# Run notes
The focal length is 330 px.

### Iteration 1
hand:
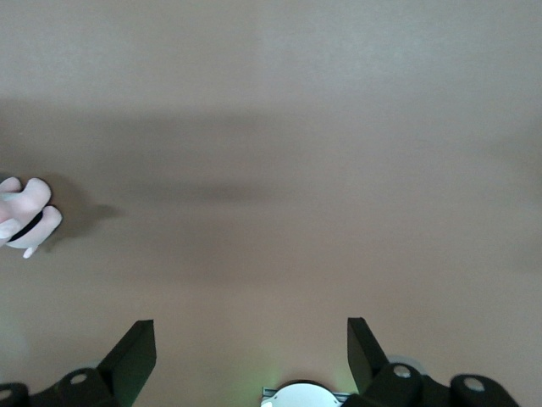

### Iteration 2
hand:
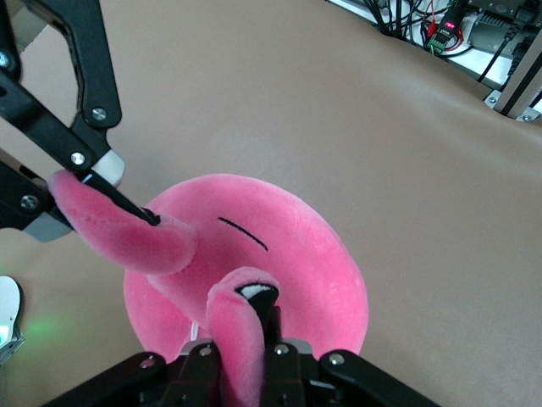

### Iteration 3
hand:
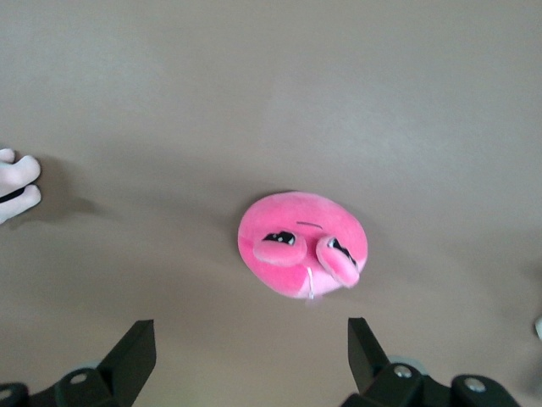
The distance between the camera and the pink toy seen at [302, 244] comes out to 38cm.
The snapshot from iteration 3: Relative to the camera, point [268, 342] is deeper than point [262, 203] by 10cm.
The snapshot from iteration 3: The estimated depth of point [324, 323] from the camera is 58cm.
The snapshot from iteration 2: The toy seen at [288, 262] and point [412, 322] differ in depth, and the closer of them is the toy seen at [288, 262].
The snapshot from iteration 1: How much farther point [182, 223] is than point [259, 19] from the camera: 12cm.
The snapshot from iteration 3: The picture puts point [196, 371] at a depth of 62cm.
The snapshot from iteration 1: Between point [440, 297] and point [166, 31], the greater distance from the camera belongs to point [440, 297].
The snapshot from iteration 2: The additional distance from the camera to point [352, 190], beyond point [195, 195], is 39cm.
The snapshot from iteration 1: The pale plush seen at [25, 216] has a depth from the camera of 52cm.
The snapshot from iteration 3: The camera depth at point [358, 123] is 52cm.
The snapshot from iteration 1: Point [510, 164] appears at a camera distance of 49cm.
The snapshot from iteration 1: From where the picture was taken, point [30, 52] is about 49cm away.
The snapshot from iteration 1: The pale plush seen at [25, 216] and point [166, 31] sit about 36cm from each other.
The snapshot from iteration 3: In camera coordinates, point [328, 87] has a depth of 52cm.
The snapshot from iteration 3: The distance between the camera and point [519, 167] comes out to 50cm.
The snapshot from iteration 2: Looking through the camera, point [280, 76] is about 70cm away.
